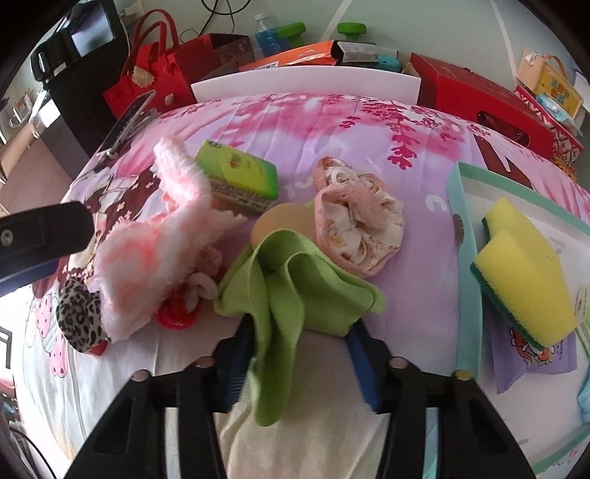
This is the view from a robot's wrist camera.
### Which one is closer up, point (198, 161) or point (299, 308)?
Point (299, 308).

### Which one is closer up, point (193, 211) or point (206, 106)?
Point (193, 211).

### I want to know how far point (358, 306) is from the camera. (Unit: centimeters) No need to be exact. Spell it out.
Ten centimetres.

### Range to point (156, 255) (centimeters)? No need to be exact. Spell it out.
Nine centimetres.

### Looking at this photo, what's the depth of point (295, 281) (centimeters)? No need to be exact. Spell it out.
Ten centimetres.

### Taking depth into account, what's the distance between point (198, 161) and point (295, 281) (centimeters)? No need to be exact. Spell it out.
Ten centimetres.

